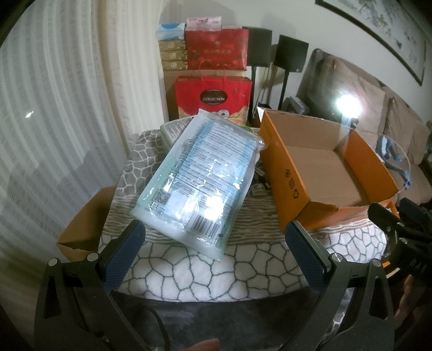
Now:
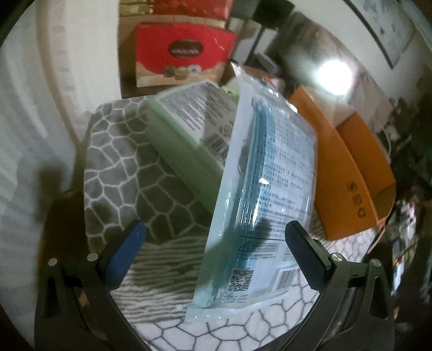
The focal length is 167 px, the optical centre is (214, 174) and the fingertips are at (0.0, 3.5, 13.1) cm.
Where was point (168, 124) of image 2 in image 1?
[165, 137]
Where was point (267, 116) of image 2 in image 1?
[205, 127]
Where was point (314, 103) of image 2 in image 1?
[269, 121]
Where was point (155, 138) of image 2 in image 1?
[163, 147]
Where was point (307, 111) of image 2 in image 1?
[266, 128]
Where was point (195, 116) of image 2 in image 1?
[176, 132]
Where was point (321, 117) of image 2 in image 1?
[272, 129]
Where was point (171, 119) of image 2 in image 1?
[166, 134]
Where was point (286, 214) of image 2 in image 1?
[202, 174]
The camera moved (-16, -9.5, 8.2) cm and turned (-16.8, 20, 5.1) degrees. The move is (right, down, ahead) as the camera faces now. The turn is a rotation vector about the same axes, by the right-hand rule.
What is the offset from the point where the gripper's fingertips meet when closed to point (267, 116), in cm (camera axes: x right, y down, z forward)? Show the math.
In image 1: (205, 127)
Lens distortion: small
Without the rotation = (205, 127) rotated by (16.8, -20, -5.1) degrees = (128, 63)
Shift in x = 128 - 267 = -139 px
Pixels from centre = 128 - 214 = -86 px
Depth = (focal length * move right - pixels from centre * move ahead) / shift = (167 * (-16) - (-86) * 8.2) / (-139) = (-2672 - (-705.2)) / (-139) = -1966.8 / (-139) = 14.1 cm
Right of the camera ~ 4.8 cm
Down from the camera ~ -5.2 cm
From the fingertips = (right, down, depth) - fingertips = (4.8, -5.2, 14.1) - (0.0, 3.5, 13.1) = (4.8, -8.7, 1.0) cm
Is that point where the fingertips would close? no
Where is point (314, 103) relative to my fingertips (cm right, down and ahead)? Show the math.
In image 1: (269, 121)
Lens distortion: too large to triangulate
Depth by eye ~ 20.0 cm
Right of the camera ~ 14.8 cm
Down from the camera ~ -10.6 cm
From the fingertips = (right, down, depth) - fingertips = (14.8, -10.6, 20.0) - (0.0, 3.5, 13.1) = (14.8, -14.1, 6.9) cm
Is that point where the fingertips would close? no
